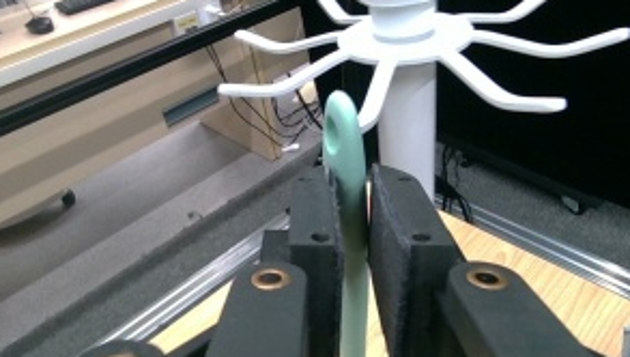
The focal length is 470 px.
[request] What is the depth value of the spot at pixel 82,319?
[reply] 1.39 m
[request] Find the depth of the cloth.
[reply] I can't see the cloth here.
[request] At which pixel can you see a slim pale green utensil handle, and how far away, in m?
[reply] 353,235, 0.12 m
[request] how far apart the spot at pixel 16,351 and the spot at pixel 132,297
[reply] 0.35 m
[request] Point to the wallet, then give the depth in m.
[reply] I can't tell, because I don't see any wallet.
